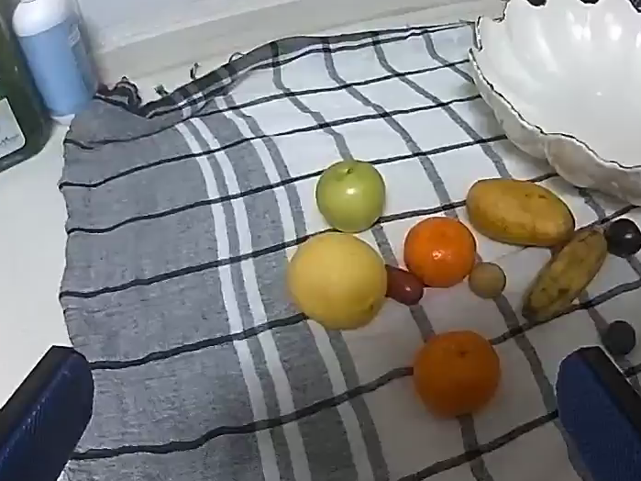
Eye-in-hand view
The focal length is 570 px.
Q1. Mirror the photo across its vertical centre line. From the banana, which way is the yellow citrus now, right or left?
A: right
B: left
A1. A

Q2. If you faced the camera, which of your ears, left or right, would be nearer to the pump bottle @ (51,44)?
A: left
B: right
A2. B

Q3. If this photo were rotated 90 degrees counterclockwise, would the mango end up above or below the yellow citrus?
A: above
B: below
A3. A

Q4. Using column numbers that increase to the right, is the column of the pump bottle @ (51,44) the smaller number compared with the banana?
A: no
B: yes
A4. B

